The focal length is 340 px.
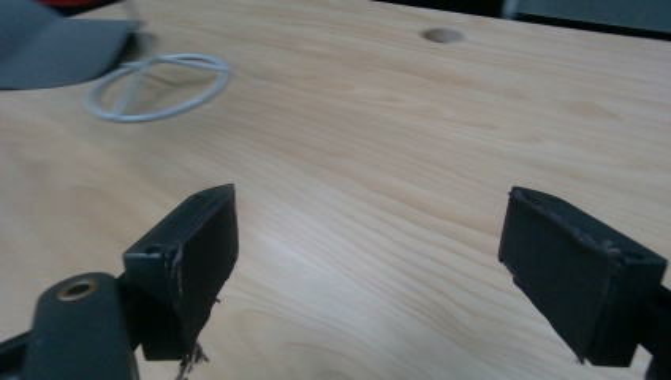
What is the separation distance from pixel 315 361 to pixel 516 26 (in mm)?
462

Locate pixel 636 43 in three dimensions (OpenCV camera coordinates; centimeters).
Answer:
(33.2, -16.2, 37.5)

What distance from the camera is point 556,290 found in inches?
2.99

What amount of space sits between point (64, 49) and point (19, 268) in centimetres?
29.8

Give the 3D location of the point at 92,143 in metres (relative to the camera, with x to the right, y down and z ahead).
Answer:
(-0.208, -0.041, 0.294)

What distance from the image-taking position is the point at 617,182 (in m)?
0.226

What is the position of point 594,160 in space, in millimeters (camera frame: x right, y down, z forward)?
(186, -21, 243)

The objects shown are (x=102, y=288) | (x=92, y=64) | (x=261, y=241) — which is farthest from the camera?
(x=92, y=64)

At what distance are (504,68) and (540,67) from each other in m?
0.037

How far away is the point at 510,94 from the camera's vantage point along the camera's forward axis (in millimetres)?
312

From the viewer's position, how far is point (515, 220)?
3.54 inches

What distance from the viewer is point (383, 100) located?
314 mm

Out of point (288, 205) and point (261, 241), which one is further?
point (288, 205)

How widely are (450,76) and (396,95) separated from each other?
0.218ft

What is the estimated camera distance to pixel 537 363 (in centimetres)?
15.1

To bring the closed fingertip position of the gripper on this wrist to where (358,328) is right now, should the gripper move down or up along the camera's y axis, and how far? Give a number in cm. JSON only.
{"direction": "down", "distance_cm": 5.9}

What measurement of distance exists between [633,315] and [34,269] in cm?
27.1

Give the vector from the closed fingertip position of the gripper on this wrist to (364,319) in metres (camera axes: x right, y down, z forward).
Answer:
(0.006, 0.055, 0.057)

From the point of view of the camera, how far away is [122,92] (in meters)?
0.356

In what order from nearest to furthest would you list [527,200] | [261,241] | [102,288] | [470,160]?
[102,288]
[527,200]
[261,241]
[470,160]

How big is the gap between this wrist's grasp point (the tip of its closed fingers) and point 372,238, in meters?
0.095

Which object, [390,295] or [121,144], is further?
[121,144]

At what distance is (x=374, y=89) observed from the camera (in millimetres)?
329

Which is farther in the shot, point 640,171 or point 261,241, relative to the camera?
point 640,171

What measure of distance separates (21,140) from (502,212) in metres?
0.401

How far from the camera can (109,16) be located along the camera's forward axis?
553 millimetres

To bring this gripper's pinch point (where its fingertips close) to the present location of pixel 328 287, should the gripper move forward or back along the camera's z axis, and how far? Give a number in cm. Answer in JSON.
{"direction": "forward", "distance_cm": 7.0}
